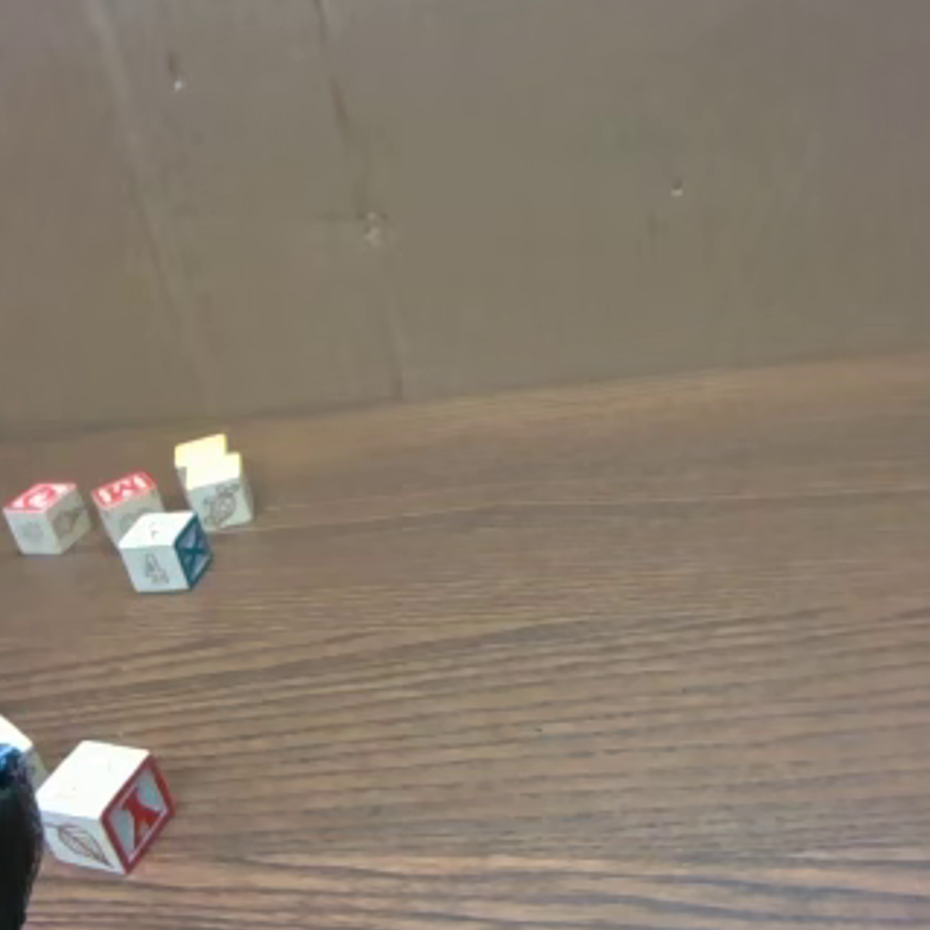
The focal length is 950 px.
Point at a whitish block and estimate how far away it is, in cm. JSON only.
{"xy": [103, 800], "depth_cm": 31.6}
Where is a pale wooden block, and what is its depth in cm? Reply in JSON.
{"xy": [161, 546], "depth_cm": 46.7}
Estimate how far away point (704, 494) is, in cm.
48.2
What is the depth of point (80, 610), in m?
0.48
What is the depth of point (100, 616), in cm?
47.1
